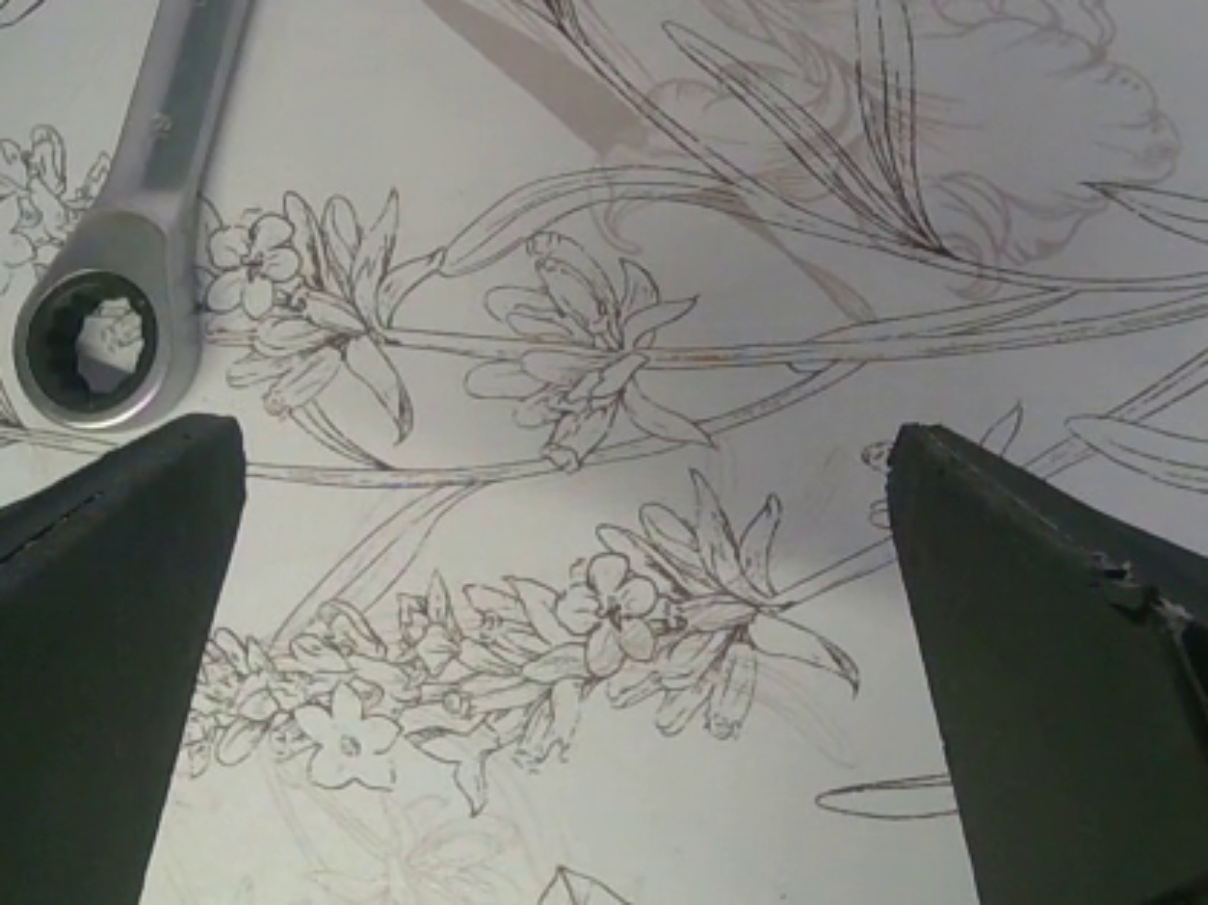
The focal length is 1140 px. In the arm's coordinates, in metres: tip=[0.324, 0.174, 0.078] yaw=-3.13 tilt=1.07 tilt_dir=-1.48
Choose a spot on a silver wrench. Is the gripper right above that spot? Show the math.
Silver wrench: pixel (125, 252)
Spot straight below the gripper: (606, 471)
Error right in the picture ≈ -0.096 m
Error up in the picture ≈ 0.043 m
Picture right, in the arm's axes = (cos(yaw), sin(yaw)) = (cos(-3.13), sin(-3.13)) = (-1.000, -0.012)
Picture up, in the arm's axes = (-sin(yaw), cos(yaw)) = (0.012, -1.000)
Move = error right * picture right + error up * picture up = -0.096 * (-1.000, -0.012) + 0.043 * (0.012, -1.000) = (0.097, -0.042) m
New position = tip + move = (0.324, 0.174) + (0.097, -0.042) = (0.421, 0.132) m
Length of the move = sqrt(0.097^2 + (-0.042)^2) = 0.106 m
Lined up (within 0.02 m)? 0.106 >= 0.02, so no
